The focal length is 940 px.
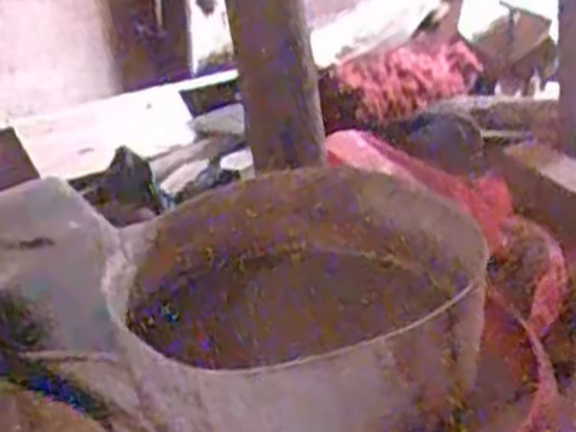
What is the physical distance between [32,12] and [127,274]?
767mm

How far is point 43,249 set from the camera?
0.673 m

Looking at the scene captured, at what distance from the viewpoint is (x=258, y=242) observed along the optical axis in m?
0.519

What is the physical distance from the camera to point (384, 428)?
0.415 meters

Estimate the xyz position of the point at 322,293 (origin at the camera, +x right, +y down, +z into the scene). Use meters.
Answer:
(0.019, 0.044, 0.540)

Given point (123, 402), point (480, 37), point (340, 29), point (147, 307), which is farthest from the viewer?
point (340, 29)

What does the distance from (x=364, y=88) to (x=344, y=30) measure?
0.774m

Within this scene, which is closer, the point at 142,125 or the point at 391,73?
the point at 391,73

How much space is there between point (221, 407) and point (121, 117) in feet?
2.890

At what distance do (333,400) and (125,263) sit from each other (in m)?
0.137

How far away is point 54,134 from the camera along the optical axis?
1.136 metres

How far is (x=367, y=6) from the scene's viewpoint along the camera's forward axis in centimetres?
187.0

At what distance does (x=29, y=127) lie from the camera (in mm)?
1110

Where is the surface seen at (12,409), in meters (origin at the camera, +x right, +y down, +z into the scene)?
(-0.149, 0.106, 0.524)

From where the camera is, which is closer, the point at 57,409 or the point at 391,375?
the point at 391,375

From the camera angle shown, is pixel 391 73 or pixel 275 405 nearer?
pixel 275 405

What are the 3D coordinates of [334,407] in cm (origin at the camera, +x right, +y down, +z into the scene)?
(2.0, 8.3, 40.3)

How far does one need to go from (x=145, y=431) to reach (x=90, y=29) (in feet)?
2.803

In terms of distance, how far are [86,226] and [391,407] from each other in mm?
353

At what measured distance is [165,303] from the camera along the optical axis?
0.498 m

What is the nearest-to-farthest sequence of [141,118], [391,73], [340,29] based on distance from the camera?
[391,73], [141,118], [340,29]

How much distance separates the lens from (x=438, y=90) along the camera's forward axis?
117.0cm

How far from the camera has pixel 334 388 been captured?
0.399 m
